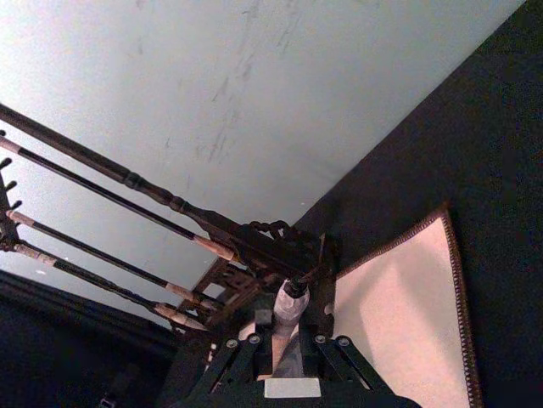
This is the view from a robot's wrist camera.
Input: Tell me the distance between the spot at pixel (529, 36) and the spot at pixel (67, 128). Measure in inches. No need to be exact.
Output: Straight line: 21 inches.
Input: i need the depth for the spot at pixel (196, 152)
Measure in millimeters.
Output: Maybe 464 millimeters.
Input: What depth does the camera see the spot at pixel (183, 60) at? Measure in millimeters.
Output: Somewhere near 362 millimeters.
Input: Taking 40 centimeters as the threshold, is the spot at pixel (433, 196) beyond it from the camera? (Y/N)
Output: N.
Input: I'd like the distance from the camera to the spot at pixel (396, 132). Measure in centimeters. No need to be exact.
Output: It's about 35 centimeters away.
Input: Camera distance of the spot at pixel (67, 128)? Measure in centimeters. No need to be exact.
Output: Looks like 48 centimeters.
